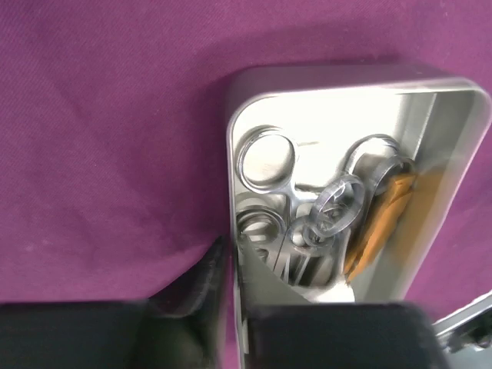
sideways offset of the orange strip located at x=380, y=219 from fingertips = Right by 7 centimetres.
